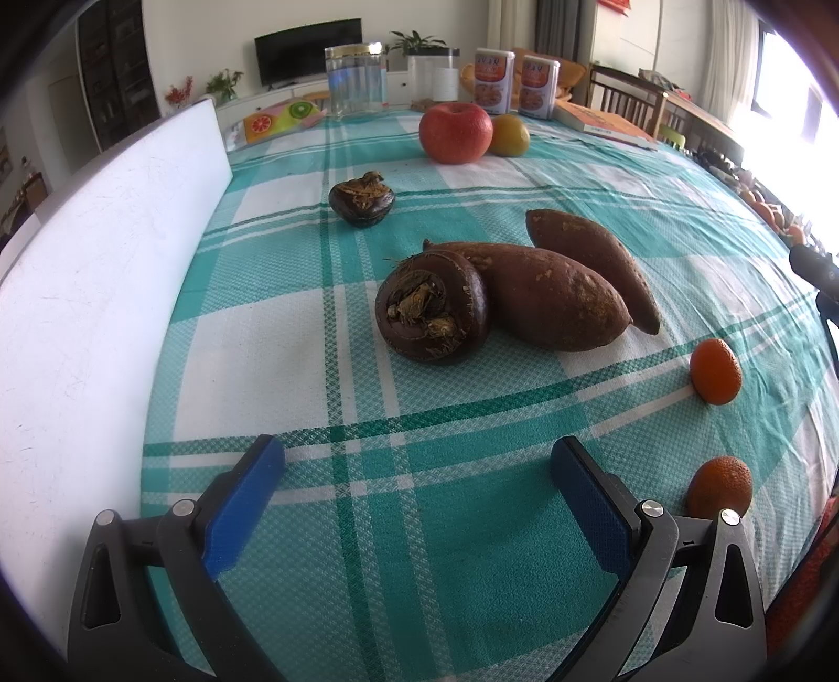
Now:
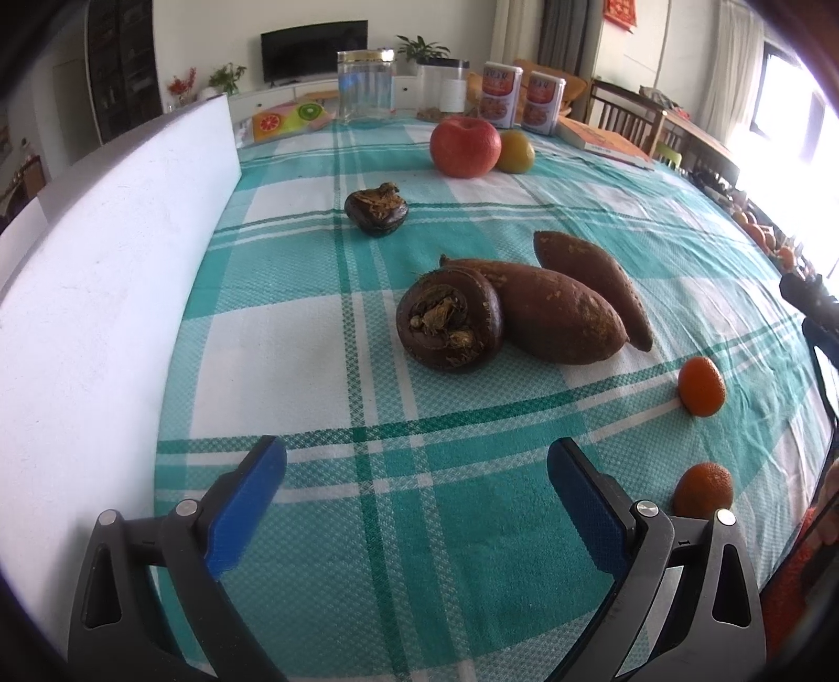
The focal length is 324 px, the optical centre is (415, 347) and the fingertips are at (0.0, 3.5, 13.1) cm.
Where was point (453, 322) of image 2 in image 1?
[431, 310]
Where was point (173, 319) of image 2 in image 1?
[160, 323]
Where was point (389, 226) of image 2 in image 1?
[375, 216]
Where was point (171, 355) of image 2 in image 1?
[158, 359]
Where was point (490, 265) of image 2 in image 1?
[475, 247]
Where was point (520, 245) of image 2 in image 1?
[514, 228]
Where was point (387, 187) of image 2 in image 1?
[371, 175]
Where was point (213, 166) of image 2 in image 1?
[201, 170]
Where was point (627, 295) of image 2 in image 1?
[629, 273]
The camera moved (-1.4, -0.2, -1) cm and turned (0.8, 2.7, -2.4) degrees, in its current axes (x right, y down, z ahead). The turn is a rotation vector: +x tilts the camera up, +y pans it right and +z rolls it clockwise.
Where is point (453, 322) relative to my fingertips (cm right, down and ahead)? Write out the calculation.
Match in image 1: (431, 310)
Lens distortion: small
With the camera's turn undone = (431, 310) rotated by (-0.8, -2.7, 2.4) degrees = (417, 315)
Parallax in x = 417 - 453 = -36 px
Pixels from centre = 417 - 415 = 2 px
Depth = (focal length · move right - pixels from centre · move ahead) / parallax = (324 · (-1.4) - 2 · (-1)) / (-36) = (-453.6 - (-2)) / (-36) = -451.6 / (-36) = 12.5 cm
Right of the camera = (x - centre x) · depth / focal length = (453 - 415) · 12.5 / 324 = 1.5 cm
Down from the camera = (y - centre y) · depth / focal length = (322 - 347) · 12.5 / 324 = -1.0 cm
Offset = (right, down, depth) - fingertips = (1.5, -1.0, 12.5) - (0.0, 3.5, 13.1) = (1.5, -4.5, -0.6) cm
Between the fingers? no
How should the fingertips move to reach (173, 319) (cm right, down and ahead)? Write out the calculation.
Match in image 1: (160, 323)
Lens distortion: too large to triangulate
Depth ≈ 14.5 cm
Right of the camera ≈ -13.6 cm
Down from the camera ≈ -1.6 cm
Offset = (right, down, depth) - fingertips = (-13.6, -1.6, 14.5) - (0.0, 3.5, 13.1) = (-13.6, -5.1, 1.4) cm
Between the fingers? no
